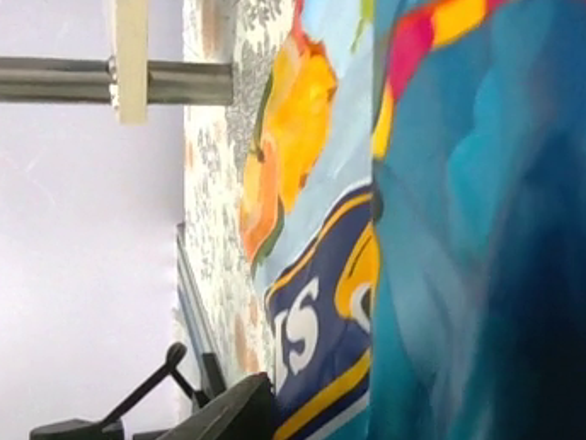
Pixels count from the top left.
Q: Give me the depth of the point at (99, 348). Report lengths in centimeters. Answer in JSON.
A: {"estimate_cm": 81.8}
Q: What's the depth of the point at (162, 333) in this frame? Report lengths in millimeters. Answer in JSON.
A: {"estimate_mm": 828}
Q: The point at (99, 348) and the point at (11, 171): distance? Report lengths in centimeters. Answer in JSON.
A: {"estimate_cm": 21.3}
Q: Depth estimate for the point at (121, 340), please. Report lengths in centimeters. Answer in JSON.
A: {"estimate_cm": 81.8}
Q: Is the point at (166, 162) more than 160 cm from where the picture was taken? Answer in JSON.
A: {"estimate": false}
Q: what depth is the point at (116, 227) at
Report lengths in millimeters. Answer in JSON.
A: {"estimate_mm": 763}
